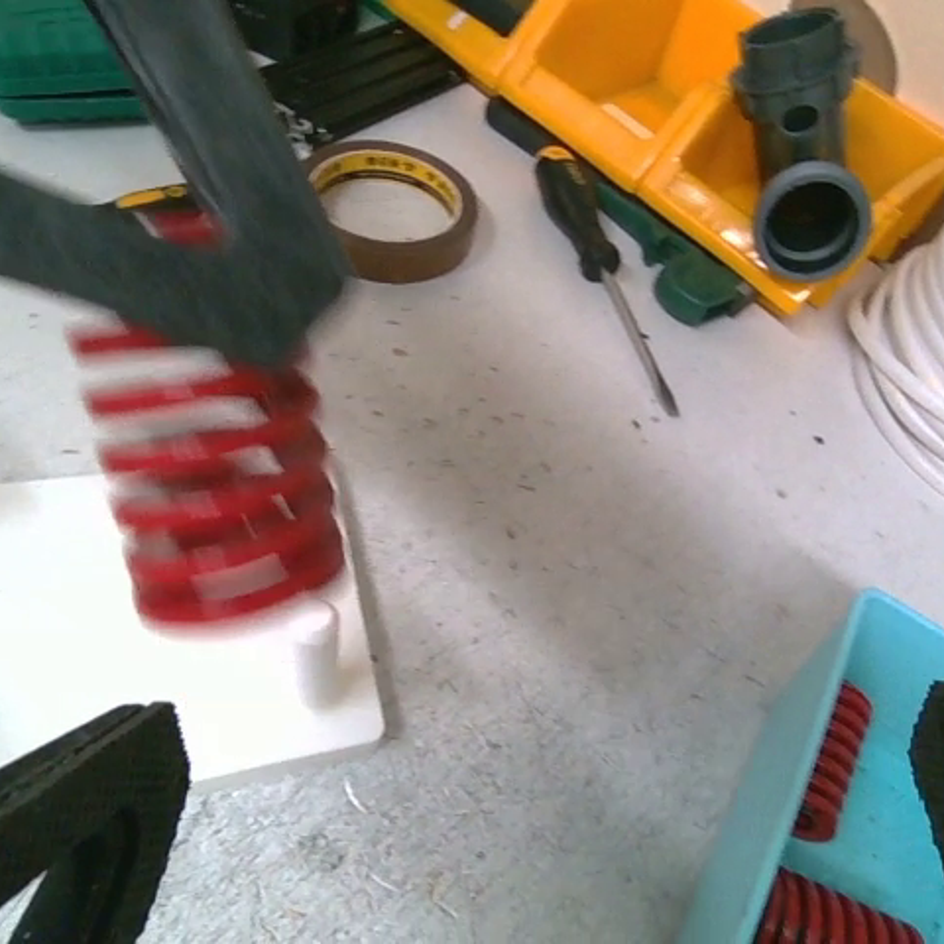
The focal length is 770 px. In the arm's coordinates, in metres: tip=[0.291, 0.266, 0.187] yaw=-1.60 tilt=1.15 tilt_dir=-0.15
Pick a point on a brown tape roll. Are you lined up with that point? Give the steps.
Brown tape roll: at (417, 260)
Where the gripper would land if lowered vertically: (394, 924)
Offset right in the picture ~ -0.024 m (as if seen from straight overhead; perspective puts the point's pixel right of the landing spot)
Offset up in the picture ~ 0.289 m
Picture right, in the arm's axes = (cos(yaw), sin(yaw)) = (cos(-1.60), sin(-1.60)) = (-0.029, -1.000)
Picture up, in the arm's axes = (-sin(yaw), cos(yaw)) = (1.000, -0.029)
Move = offset right * picture right + offset up * picture up = -0.024 * (-0.029, -1.000) + 0.289 * (1.000, -0.029) = (0.290, 0.016) m
New position = tip + move = (0.291, 0.266) + (0.290, 0.016) = (0.581, 0.282) m
Length of the move = sqrt(0.290**2 + 0.016**2) = 0.290 m
Lined up (within 0.02 m)? 0.290 >= 0.02, so no
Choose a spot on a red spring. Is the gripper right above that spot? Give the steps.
Red spring: at (850, 718)
Where the gripper would land if lowered vertically: (394, 924)
Offset right in the picture ~ 0.151 m
Offset up in the picture ~ 0.065 m
Picture right, in the arm's axes = (cos(yaw), sin(yaw)) = (cos(-1.60), sin(-1.60)) = (-0.029, -1.000)
Picture up, in the arm's axes = (-sin(yaw), cos(yaw)) = (1.000, -0.029)
Move = offset right * picture right + offset up * picture up = 0.151 * (-0.029, -1.000) + 0.065 * (1.000, -0.029) = (0.061, -0.153) m
New position = tip + move = (0.291, 0.266) + (0.061, -0.153) = (0.352, 0.113) m
Length of the move = sqrt(0.061**2 + (-0.153)**2) = 0.165 m
Lined up (within 0.02 m)? 0.165 >= 0.02, so no
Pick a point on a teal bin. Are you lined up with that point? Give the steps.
Teal bin: at (880, 860)
Where the gripper would land if lowered vertically: (394, 924)
Offset right in the picture ~ 0.170 m
Offset up in the picture ~ 0.026 m
Picture right, in the arm's axes = (cos(yaw), sin(yaw)) = (cos(-1.60), sin(-1.60)) = (-0.029, -1.000)
Picture up, in the arm's axes = (-sin(yaw), cos(yaw)) = (1.000, -0.029)
Move = offset right * picture right + offset up * picture up = 0.170 * (-0.029, -1.000) + 0.026 * (1.000, -0.029) = (0.021, -0.171) m
New position = tip + move = (0.291, 0.266) + (0.021, -0.171) = (0.312, 0.095) m
Length of the move = sqrt(0.021**2 + (-0.171)**2) = 0.172 m
Lined up (within 0.02 m)? 0.172 >= 0.02, so no
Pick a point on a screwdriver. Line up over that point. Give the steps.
Screwdriver: at (569, 201)
Where the gripper would land if lowered vertically: (394, 924)
Offset right in the picture ~ 0.054 m
Offset up in the picture ~ 0.355 m
Picture right, in the arm's axes = (cos(yaw), sin(yaw)) = (cos(-1.60), sin(-1.60)) = (-0.029, -1.000)
Picture up, in the arm's axes = (-sin(yaw), cos(yaw)) = (1.000, -0.029)
Move = offset right * picture right + offset up * picture up = 0.054 * (-0.029, -1.000) + 0.355 * (1.000, -0.029) = (0.353, -0.064) m
New position = tip + move = (0.291, 0.266) + (0.353, -0.064) = (0.644, 0.202) m
Length of the move = sqrt(0.353**2 + (-0.064)**2) = 0.359 m
Lined up before moving (within 0.02 m)? 0.359 >= 0.02, so no
